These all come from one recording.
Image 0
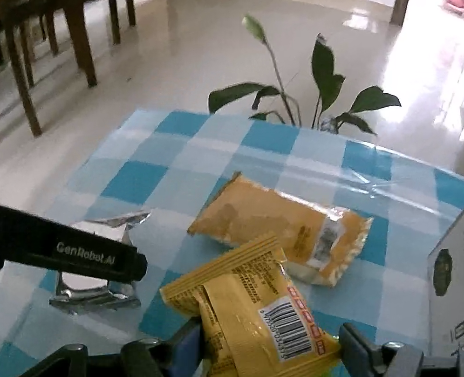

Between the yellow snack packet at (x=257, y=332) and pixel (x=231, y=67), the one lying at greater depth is pixel (x=231, y=67).
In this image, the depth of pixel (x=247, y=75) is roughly 48.3 in.
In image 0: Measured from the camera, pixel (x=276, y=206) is 10.0 in away.
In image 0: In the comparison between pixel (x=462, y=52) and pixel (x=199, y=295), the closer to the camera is pixel (x=199, y=295).
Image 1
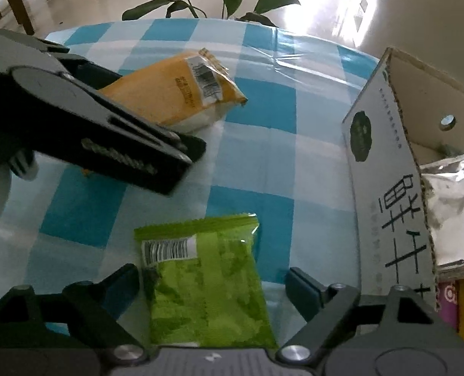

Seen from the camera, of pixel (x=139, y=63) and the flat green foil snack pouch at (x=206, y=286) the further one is pixel (x=139, y=63).
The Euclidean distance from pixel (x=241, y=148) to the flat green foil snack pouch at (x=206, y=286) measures 4.1 in.
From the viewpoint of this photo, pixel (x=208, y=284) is 5.1 in away.
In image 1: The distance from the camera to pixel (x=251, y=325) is 4.8 in.
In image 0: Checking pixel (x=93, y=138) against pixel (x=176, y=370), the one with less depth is pixel (x=176, y=370).
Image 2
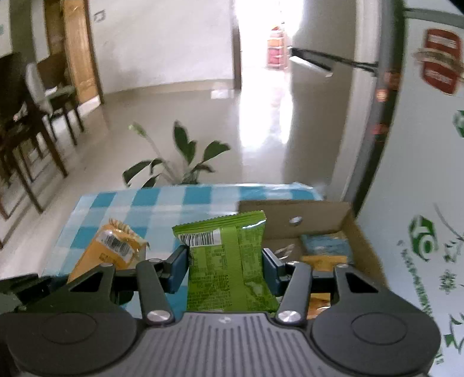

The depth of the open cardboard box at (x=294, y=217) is 12.8 in.
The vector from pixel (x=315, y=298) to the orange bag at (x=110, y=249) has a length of 9.0 in.
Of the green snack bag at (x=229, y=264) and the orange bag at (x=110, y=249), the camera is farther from the orange bag.
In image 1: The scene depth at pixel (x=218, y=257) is 5.4 in.
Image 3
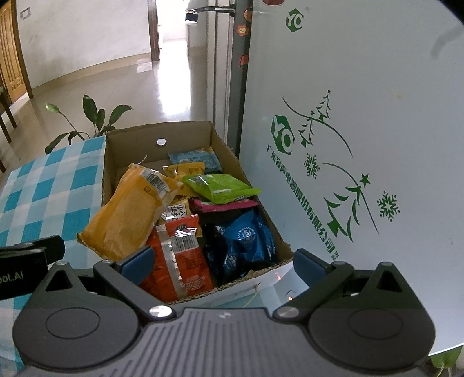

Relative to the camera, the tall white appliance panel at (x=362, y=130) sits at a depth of 6.2 in.
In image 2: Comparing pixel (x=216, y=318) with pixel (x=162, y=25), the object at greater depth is pixel (x=162, y=25).
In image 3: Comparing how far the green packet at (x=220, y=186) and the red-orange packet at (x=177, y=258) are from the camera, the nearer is the red-orange packet.
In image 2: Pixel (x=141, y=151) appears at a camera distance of 49.1 in.
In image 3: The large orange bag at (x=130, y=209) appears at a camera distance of 7.5 in.
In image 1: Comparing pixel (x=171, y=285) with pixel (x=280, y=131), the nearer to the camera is pixel (x=171, y=285).
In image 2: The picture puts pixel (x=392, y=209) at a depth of 12.2 in.
